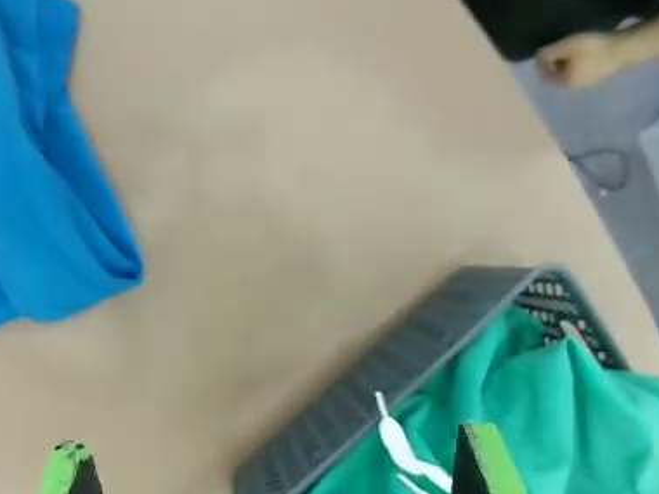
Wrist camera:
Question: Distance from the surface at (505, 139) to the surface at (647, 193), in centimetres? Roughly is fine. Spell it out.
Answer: One hundred thirty-four centimetres

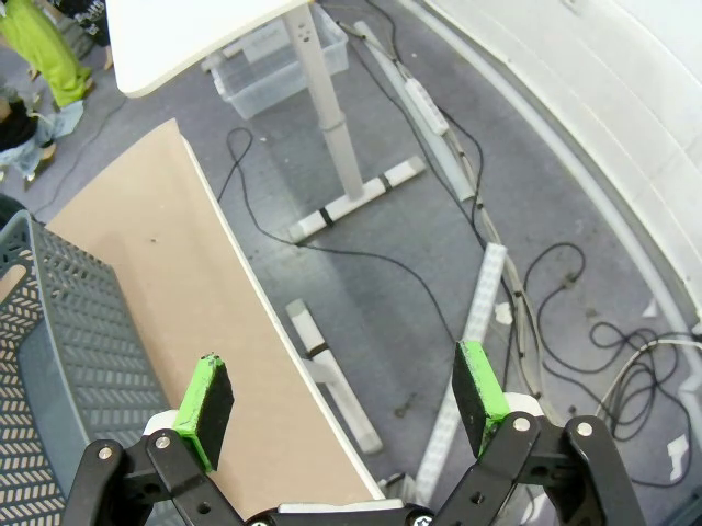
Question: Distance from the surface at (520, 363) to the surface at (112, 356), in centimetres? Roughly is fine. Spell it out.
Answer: One hundred ten centimetres

